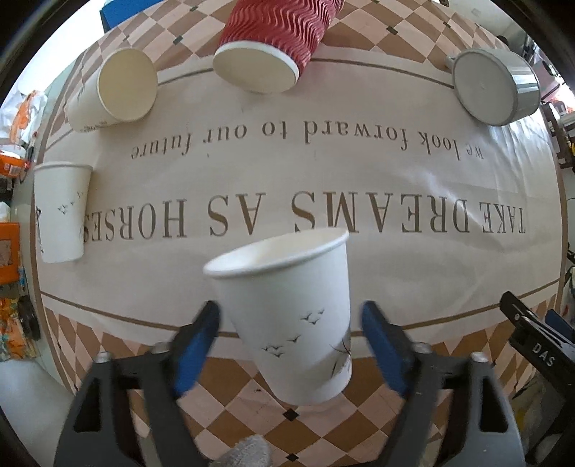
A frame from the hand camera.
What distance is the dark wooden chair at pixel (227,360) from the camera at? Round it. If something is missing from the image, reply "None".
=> None
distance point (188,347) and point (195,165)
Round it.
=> The distance is about 0.13 m.
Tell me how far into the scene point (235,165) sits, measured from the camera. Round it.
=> Around 0.15 m.
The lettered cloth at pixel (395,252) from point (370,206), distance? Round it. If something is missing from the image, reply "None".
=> Roughly 0.04 m in a straight line.
